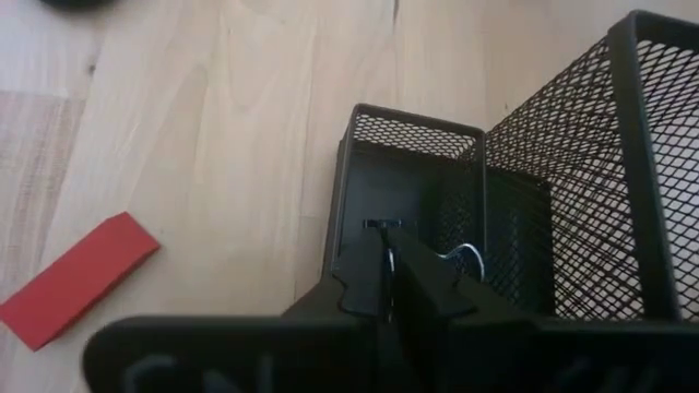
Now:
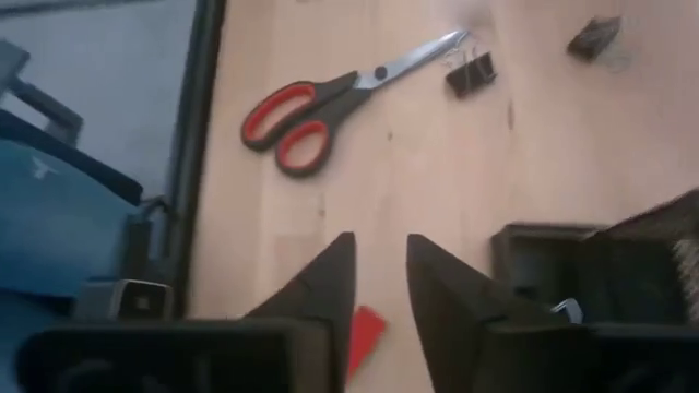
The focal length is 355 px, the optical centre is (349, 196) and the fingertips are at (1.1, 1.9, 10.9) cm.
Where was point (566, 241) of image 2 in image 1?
[433, 157]
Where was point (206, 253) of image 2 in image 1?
out of view
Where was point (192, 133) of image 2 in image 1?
out of view
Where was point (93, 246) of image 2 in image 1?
out of view
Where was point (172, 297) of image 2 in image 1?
out of view
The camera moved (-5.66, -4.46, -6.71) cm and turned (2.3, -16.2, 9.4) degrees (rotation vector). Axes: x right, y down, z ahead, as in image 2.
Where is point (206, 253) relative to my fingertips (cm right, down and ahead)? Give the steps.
Match in image 1: out of view, so can't triangulate
Estimated depth ≈ 24.3 cm
Right of the camera = (x − centre x) × depth / focal length = (206 − 349) × 24.3 / 355 = -9.8 cm
Down from the camera = (y − centre y) × depth / focal length = (253 − 196) × 24.3 / 355 = 3.9 cm
Offset = (right, down, depth) − fingertips = (-9.8, 3.9, 24.3) − (1.1, 1.9, 10.9) = (-10.9, 2.0, 13.4) cm
Between the fingers? no
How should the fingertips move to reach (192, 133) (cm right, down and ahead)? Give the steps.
Match in image 1: out of view, so can't triangulate
Estimated depth ≈ 27.2 cm
Right of the camera = (x − centre x) × depth / focal length = (192 − 349) × 27.2 / 355 = -12.0 cm
Down from the camera = (y − centre y) × depth / focal length = (133 − 196) × 27.2 / 355 = -4.8 cm
Offset = (right, down, depth) − fingertips = (-12.0, -4.8, 27.2) − (1.1, 1.9, 10.9) = (-13.1, -6.7, 16.3) cm
Between the fingers? no
